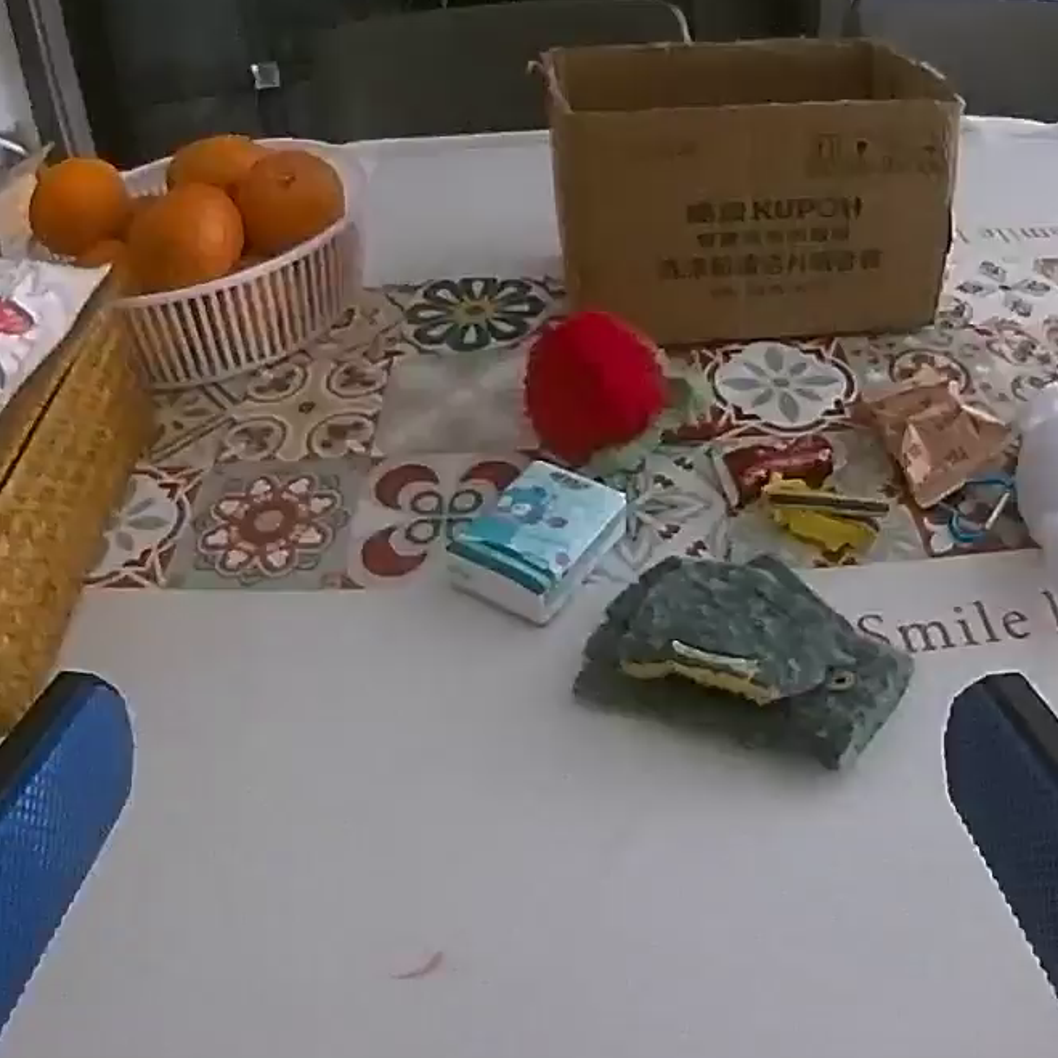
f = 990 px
> Choose which is wider in reality, the red plush ball @ 594,382 or the open cardboard box @ 752,187. Answer in JSON.
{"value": "open cardboard box"}
> If the green knitted toy @ 744,663 were picked up and set down at the tissue pack @ 538,540, which way would it have moved across the image: left or right? Answer in JSON.
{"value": "left"}
> in the image, relative to the tissue pack @ 538,540, is the open cardboard box @ 752,187 left or right? Answer in JSON.
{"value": "right"}
